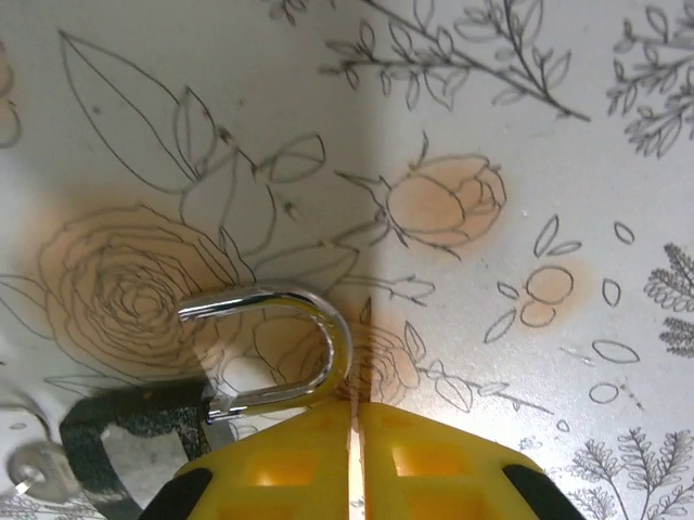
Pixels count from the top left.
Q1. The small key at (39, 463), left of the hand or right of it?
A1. left

